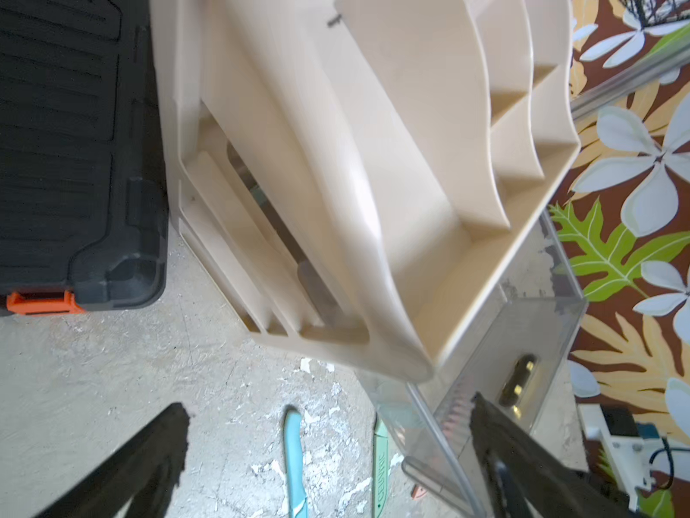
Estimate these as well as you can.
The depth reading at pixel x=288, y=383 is 32.8 centimeters.
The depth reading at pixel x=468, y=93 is 12.5 centimeters.
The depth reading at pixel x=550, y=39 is 17.8 centimeters.
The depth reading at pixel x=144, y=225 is 22.0 centimeters.
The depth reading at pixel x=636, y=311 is 58.7 centimeters.
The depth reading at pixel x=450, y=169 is 15.1 centimeters.
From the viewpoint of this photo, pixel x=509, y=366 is 22.4 centimeters away.
